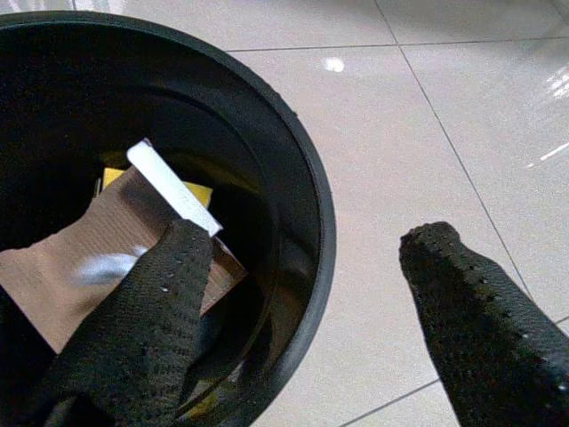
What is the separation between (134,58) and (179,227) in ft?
0.595

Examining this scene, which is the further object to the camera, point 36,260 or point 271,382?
point 36,260

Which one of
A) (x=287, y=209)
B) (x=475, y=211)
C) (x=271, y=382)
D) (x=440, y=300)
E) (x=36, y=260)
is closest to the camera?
(x=440, y=300)

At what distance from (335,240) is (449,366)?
11.4 centimetres

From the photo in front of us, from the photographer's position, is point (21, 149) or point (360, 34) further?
point (360, 34)

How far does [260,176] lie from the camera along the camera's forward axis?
25.5 centimetres

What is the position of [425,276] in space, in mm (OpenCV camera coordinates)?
(36, 16, 90)

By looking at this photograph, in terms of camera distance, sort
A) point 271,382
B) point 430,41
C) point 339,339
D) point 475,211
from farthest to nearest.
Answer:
1. point 430,41
2. point 475,211
3. point 339,339
4. point 271,382

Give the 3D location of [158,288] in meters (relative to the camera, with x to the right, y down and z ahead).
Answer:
(-0.023, 0.015, 0.068)

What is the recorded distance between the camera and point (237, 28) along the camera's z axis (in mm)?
576

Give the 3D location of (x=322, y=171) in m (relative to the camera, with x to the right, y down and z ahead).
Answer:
(0.023, -0.022, 0.200)

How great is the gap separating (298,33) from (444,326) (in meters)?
0.623

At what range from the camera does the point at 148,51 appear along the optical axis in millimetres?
219

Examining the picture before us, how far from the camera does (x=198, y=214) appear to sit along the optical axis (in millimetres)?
277

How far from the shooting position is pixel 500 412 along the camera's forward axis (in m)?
0.062

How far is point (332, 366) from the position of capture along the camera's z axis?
419 mm

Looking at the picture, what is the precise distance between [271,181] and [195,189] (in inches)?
4.25

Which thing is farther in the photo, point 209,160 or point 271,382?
point 209,160

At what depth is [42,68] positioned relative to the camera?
0.219 m

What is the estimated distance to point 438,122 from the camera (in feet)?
2.016

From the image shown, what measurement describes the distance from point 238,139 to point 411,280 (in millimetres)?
184

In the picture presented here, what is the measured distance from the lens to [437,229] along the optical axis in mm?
90
